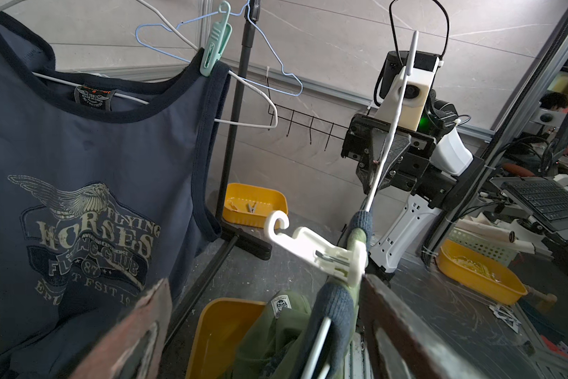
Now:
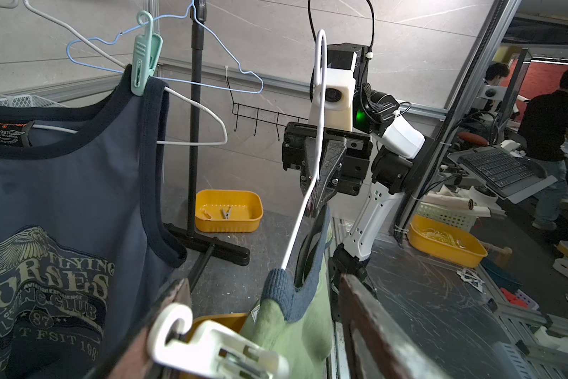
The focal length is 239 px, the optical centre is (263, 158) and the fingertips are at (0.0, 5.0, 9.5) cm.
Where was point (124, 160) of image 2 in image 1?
[185, 132]
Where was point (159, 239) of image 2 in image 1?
[202, 211]
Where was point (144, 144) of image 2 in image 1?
[204, 120]
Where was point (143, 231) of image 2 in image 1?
[190, 200]
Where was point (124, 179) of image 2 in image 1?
[182, 149]
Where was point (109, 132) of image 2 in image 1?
[176, 105]
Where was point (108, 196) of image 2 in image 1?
[165, 164]
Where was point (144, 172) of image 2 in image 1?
[200, 145]
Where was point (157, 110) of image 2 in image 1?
[219, 90]
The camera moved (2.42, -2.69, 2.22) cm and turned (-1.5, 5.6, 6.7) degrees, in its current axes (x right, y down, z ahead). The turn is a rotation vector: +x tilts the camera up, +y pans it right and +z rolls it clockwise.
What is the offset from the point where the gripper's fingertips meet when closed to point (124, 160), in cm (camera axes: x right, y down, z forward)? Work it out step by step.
Match in image 1: (185, 132)
Lens distortion: small
Corrected for the turn = (185, 132) rotated by (1.5, -5.6, -6.7) degrees = (155, 136)
Parallax in x = 155 - 124 = 31 px
Pixels from centre = 155 - 263 = -108 px
Depth = (focal length * move right - pixels from centre * move ahead) / parallax = (239 * 2.42 - (-108) * 2.22) / 31 = (578.38 - (-239.76)) / 31 = 818.14 / 31 = 26.4 cm
Right of the camera = (x - centre x) * depth / focal length = (124 - 263) * 26.4 / 239 = -15.4 cm
Down from the camera = (y - centre y) * depth / focal length = (160 - 158) * 26.4 / 239 = 0.2 cm
From the fingertips = (right, down, depth) - fingertips = (-15.4, 0.2, 26.4) - (0.0, 5.0, 9.5) = (-15.4, -4.8, 16.9) cm
Would closing now pinch that exact spot? no
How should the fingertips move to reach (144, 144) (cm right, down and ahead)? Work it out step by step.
Match in image 1: (204, 120)
Lens distortion: small
Corrected for the turn = (204, 120) rotated by (1.5, -5.6, -6.7) degrees = (174, 121)
Parallax in x = 174 - 144 = 30 px
Pixels from centre = 174 - 263 = -89 px
Depth = (focal length * move right - pixels from centre * move ahead) / parallax = (239 * 2.42 - (-89) * 2.22) / 30 = (578.38 - (-197.58)) / 30 = 775.96 / 30 = 25.9 cm
Right of the camera ~ -13.0 cm
Down from the camera ~ -1.4 cm
From the fingertips = (right, down, depth) - fingertips = (-13.0, -1.4, 25.9) - (0.0, 5.0, 9.5) = (-13.0, -6.4, 16.4) cm
Would closing now pinch that exact spot? no
